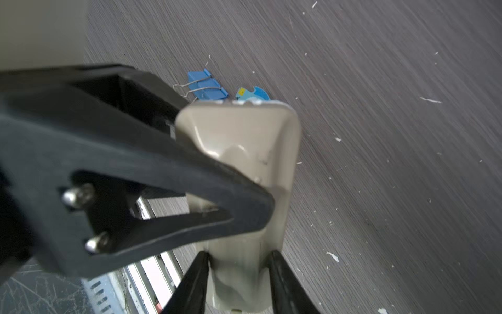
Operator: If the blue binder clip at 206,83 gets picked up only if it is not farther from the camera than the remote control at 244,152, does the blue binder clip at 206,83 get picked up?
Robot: no
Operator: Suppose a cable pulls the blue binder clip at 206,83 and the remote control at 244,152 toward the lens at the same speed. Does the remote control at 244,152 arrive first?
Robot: yes
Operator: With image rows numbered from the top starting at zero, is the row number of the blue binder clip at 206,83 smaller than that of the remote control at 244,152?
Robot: yes
